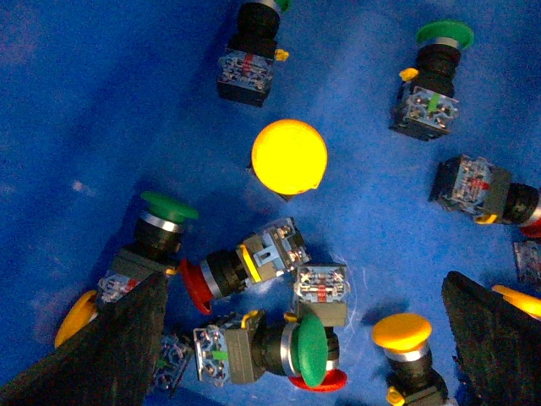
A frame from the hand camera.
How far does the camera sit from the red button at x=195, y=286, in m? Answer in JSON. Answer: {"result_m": 0.190}
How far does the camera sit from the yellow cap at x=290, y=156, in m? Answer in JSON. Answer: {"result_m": 0.156}
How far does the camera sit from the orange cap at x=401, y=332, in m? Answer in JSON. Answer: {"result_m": 0.205}
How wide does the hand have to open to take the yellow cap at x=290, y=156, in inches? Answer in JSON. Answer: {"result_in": 1.4}
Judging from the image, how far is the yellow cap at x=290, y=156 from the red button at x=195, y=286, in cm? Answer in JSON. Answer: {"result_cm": 9.2}
